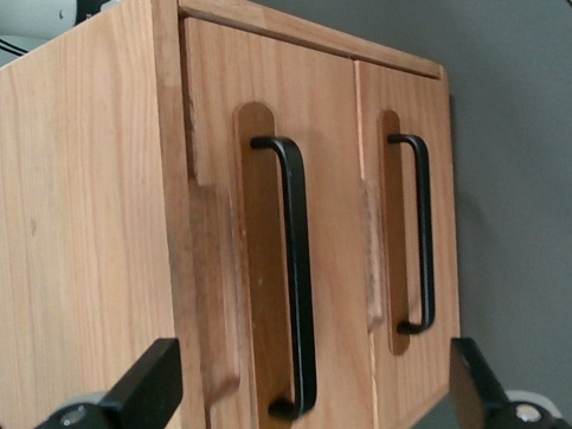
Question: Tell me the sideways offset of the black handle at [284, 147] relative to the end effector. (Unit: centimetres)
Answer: 2.1 centimetres to the left

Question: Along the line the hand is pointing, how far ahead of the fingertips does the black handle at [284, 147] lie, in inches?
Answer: 4.2 inches

